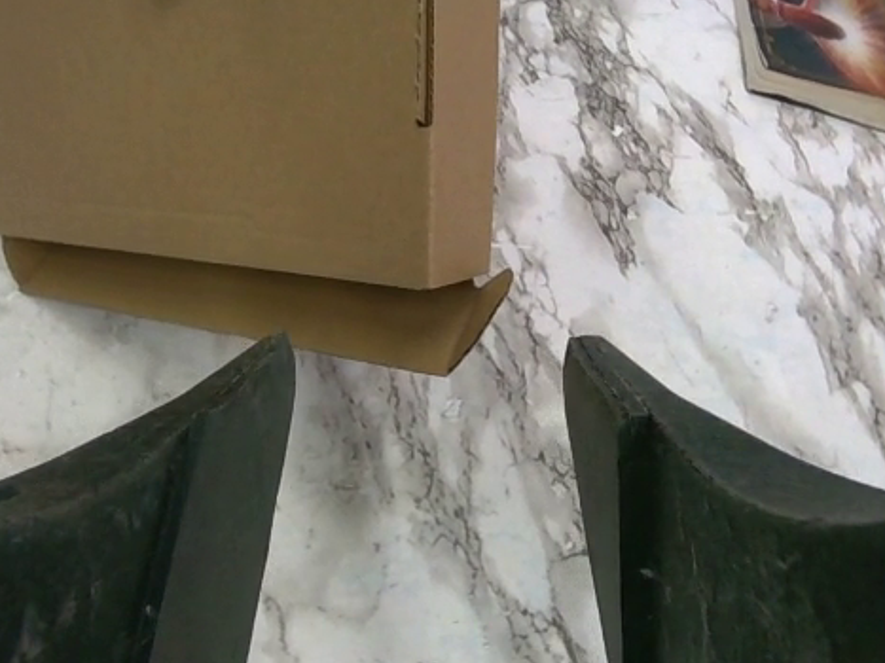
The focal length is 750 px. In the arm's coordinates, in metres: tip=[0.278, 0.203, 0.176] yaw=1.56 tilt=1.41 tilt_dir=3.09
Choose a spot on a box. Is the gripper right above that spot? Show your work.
Box: at (245, 148)
Spot straight below the gripper: (321, 509)
Error right in the picture ≈ -0.043 m
Error up in the picture ≈ 0.076 m
Picture right, in the arm's axes = (cos(yaw), sin(yaw)) = (cos(1.56), sin(1.56)) = (0.011, 1.000)
Picture up, in the arm's axes = (-sin(yaw), cos(yaw)) = (-1.000, 0.011)
Move = error right * picture right + error up * picture up = -0.043 * (0.011, 1.000) + 0.076 * (-1.000, 0.011) = (-0.076, -0.042) m
Goal = tip + move = (0.278, 0.203) + (-0.076, -0.042) = (0.202, 0.161) m
Distance to move = sqrt((-0.076)^2 + (-0.042)^2) = 0.087 m
Lined up (within 0.02 m)? 0.087 >= 0.02, so no
